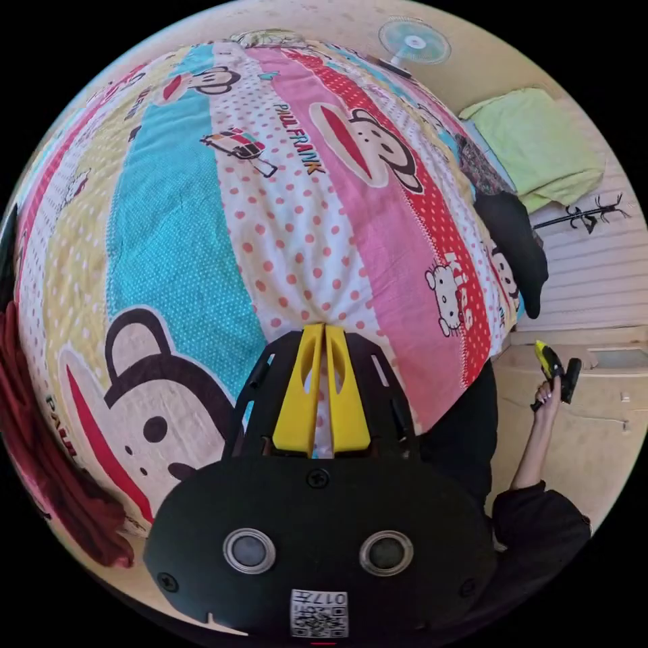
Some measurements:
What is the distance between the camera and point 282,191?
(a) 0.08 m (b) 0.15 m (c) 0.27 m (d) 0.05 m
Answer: (b) 0.15 m
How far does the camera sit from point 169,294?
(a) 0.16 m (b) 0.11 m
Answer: (b) 0.11 m
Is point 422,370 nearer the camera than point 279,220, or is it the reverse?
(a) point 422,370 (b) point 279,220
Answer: (b) point 279,220
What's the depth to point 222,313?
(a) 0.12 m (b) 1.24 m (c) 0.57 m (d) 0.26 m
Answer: (a) 0.12 m
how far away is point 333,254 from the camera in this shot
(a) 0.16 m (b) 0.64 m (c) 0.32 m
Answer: (a) 0.16 m
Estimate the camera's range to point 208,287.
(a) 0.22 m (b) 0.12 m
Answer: (b) 0.12 m
